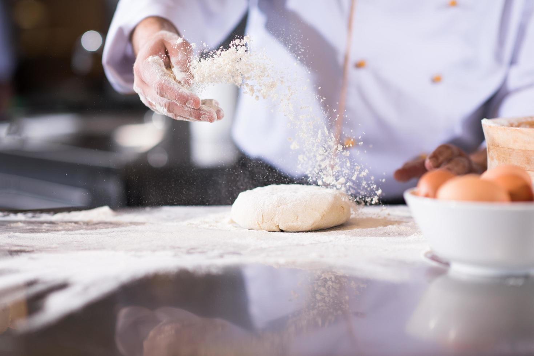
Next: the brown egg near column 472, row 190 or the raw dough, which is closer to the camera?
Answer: It looks like the brown egg is nearer.
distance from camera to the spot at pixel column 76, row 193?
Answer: It's about 116.1 centimeters away.
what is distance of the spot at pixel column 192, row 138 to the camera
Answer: Close to 113.8 centimeters.
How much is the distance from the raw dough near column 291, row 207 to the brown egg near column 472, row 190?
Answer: About 28.6 centimeters.
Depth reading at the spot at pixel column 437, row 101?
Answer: 115.8 centimeters, roughly.
